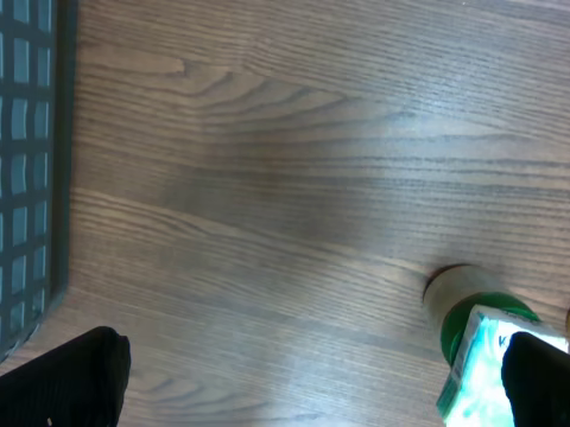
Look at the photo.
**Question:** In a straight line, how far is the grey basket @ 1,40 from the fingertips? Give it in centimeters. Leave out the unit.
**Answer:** 26.1

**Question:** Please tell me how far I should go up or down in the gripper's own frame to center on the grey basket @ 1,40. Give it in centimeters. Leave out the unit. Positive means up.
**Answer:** 6.5

